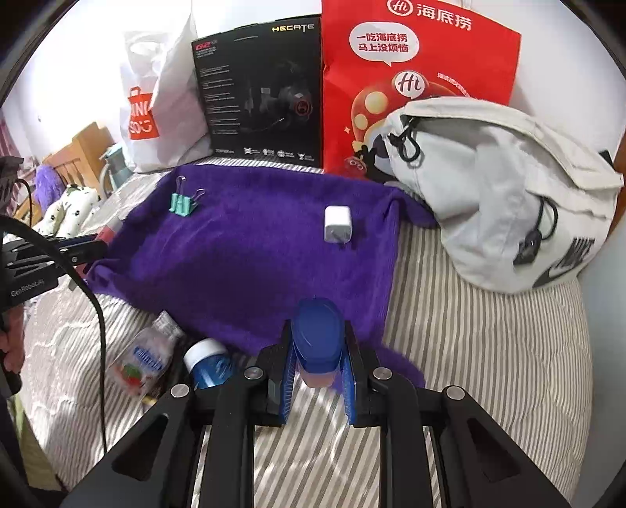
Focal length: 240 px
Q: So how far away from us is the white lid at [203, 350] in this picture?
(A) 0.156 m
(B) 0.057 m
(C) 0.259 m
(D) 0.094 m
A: A
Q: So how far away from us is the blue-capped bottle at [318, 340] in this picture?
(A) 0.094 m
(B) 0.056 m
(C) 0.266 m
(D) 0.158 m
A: A
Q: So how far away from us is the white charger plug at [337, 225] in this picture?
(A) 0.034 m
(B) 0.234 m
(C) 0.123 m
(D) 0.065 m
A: B
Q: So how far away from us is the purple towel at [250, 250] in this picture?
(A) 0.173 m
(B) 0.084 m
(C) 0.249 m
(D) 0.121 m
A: C
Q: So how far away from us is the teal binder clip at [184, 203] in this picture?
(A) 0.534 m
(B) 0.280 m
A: B
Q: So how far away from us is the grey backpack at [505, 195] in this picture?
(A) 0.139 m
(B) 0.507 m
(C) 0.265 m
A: A
